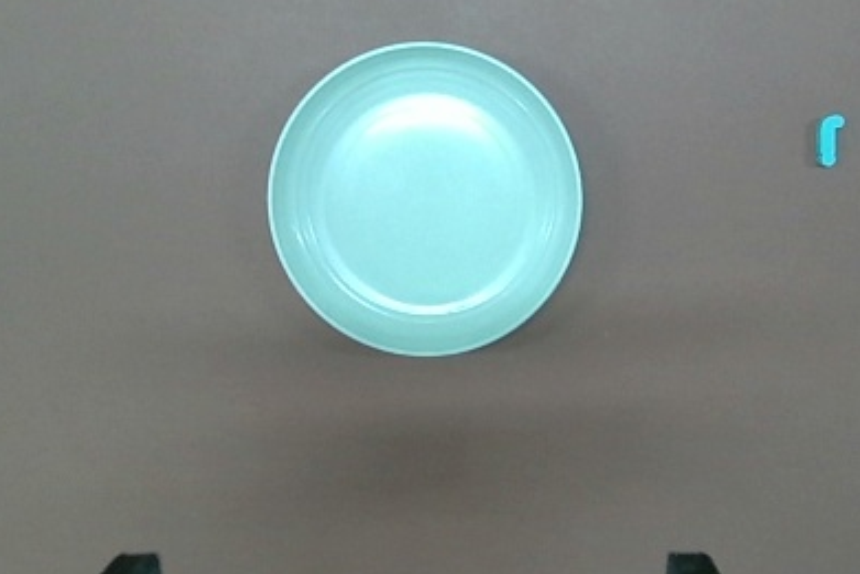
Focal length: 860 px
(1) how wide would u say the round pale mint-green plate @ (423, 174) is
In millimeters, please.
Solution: Maybe 196 mm.
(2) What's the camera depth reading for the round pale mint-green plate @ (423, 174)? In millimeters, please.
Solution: Approximately 551 mm.
